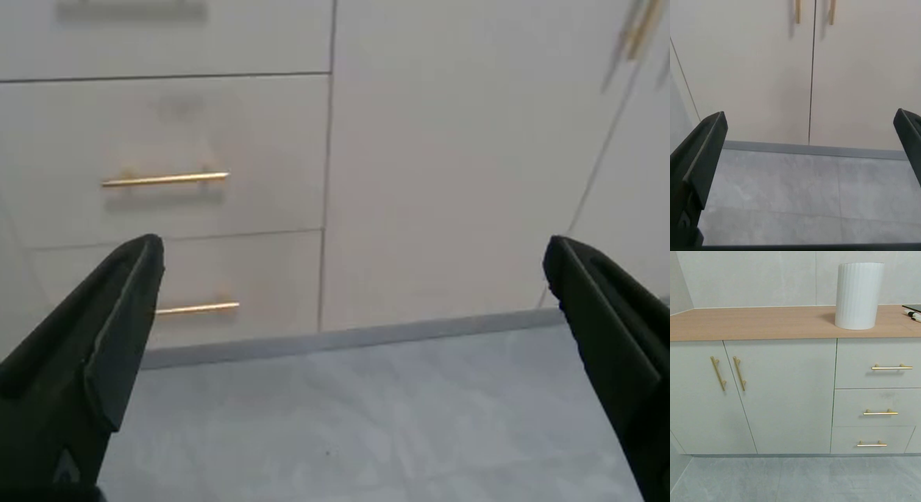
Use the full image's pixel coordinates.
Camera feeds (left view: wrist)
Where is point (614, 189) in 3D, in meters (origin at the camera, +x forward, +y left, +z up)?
(0.865, -0.469, 0.104)

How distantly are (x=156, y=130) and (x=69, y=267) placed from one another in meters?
0.26

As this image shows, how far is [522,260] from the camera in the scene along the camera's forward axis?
0.94m

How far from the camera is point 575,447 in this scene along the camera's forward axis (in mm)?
856

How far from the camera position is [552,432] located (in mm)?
872

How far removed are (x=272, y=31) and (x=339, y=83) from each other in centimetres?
10.3

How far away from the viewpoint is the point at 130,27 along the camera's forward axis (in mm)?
531

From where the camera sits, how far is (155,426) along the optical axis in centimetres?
83.1

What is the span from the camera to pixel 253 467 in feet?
2.62

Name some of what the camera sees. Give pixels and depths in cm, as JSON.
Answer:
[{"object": "drawers", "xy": [166, 176], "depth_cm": 65.1}]

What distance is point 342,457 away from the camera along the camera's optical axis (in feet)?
2.69

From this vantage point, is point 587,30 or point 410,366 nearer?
point 587,30

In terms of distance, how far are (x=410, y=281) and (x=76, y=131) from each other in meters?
0.57

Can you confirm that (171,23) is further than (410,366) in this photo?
No

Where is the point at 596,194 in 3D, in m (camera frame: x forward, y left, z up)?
(0.862, -0.436, 0.095)

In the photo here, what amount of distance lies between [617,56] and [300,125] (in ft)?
1.44

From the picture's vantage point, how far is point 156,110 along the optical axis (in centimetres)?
59.3

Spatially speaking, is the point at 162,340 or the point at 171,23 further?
the point at 162,340
